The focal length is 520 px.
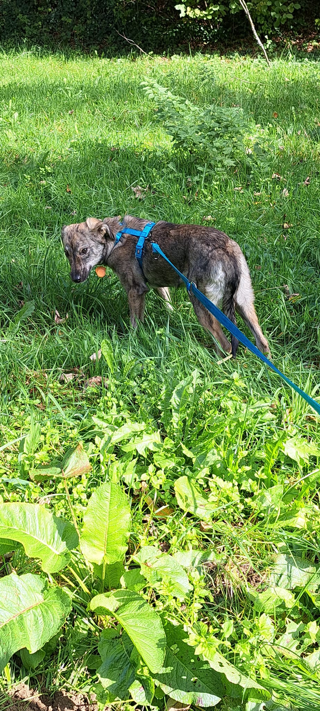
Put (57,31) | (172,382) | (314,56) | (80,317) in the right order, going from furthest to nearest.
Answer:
(57,31)
(314,56)
(80,317)
(172,382)

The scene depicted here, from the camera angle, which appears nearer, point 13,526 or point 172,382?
point 13,526

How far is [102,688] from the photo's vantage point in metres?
1.89

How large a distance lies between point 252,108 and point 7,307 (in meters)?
5.92

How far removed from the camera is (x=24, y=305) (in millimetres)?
4359

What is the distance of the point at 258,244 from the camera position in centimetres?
508

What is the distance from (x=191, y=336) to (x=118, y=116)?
6.05m

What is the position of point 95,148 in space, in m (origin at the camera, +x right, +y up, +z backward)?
(-0.91, 2.94, -7.45)

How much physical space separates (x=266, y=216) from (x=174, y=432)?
3484mm

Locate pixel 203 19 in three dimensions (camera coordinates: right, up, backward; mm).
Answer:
(1315, 10178, -15898)

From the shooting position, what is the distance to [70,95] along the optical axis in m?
9.96

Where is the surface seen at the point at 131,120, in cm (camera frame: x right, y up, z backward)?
(-46, 380, -850)

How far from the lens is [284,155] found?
22.5 feet

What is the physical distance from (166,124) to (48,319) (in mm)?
3281

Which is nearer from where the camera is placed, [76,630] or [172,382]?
[76,630]

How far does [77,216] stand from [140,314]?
7.10 ft

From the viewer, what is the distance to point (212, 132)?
6281 mm

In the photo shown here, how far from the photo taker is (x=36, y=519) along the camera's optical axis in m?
1.99

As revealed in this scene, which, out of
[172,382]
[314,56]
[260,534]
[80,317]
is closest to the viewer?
[260,534]

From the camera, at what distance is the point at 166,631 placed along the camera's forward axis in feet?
6.25

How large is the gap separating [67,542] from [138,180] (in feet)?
17.8

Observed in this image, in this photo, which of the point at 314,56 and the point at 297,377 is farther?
the point at 314,56

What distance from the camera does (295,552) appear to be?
2.30 metres
